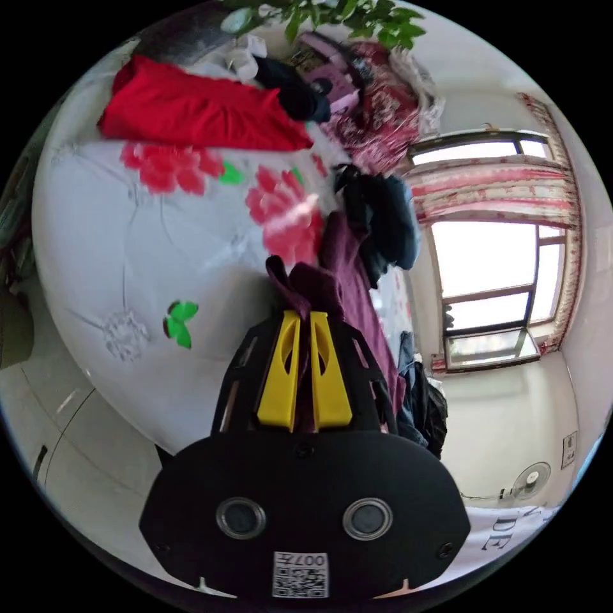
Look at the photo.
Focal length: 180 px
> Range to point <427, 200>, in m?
The depth is 1.205 meters.
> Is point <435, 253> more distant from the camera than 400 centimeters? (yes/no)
no
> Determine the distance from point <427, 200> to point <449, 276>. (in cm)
Around 100.8 centimeters, point to point.
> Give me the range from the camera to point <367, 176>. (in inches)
It's 16.6 inches away.
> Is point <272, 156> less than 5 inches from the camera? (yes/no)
no
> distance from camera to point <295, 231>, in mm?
It's roughly 265 millimeters from the lens.
